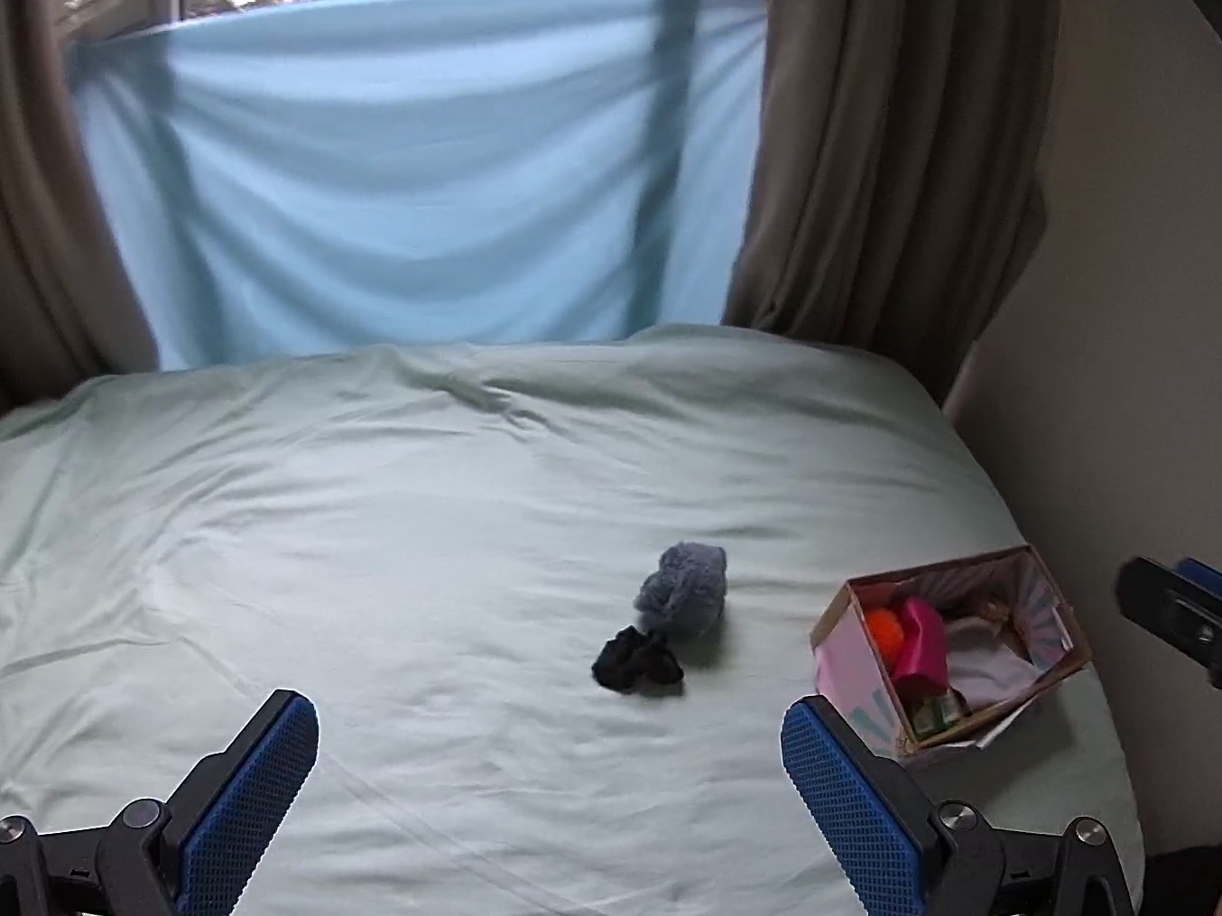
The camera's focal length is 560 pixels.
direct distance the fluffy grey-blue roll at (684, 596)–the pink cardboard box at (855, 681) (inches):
7
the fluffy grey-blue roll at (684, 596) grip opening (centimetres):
8
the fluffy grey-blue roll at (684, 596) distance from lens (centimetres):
49
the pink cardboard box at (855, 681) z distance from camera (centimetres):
44
